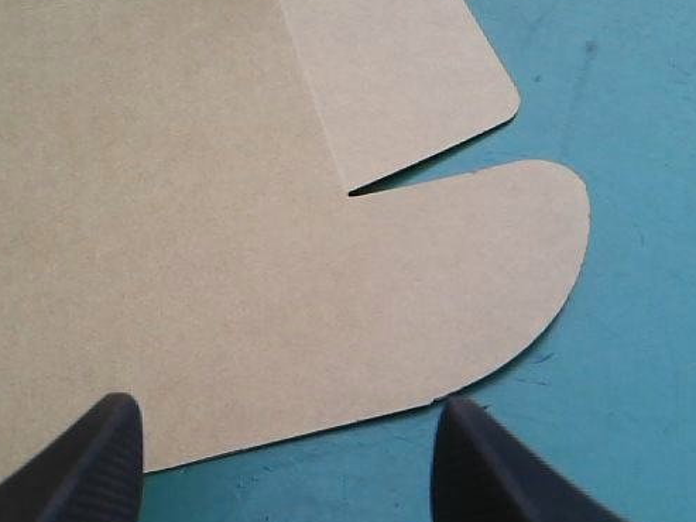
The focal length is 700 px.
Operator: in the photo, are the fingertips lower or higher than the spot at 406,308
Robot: In the photo, the fingertips appear lower than the spot at 406,308.
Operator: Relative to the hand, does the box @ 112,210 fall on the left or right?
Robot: Looks like left.
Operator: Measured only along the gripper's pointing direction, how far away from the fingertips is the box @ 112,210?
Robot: About 196 millimeters, forward only.
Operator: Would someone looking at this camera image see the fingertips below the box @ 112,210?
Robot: Yes.
